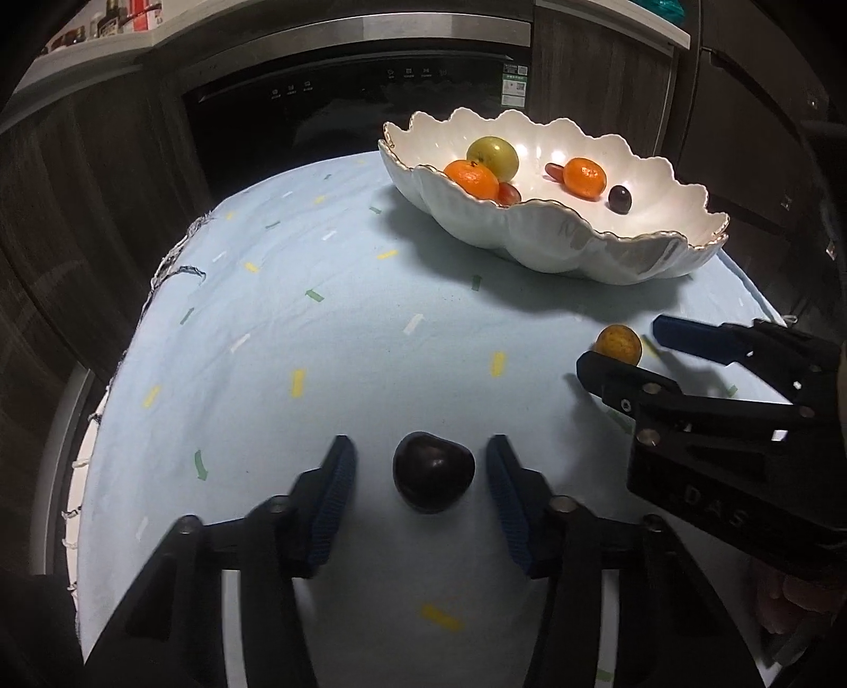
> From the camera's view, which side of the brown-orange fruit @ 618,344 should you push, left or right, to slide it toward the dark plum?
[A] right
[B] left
[A] right
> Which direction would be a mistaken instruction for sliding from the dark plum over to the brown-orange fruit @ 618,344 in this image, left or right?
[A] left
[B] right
[A] left
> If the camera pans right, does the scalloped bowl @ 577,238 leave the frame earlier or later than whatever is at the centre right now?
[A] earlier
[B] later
[B] later
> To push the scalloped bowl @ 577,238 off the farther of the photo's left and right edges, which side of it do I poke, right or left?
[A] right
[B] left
[A] right
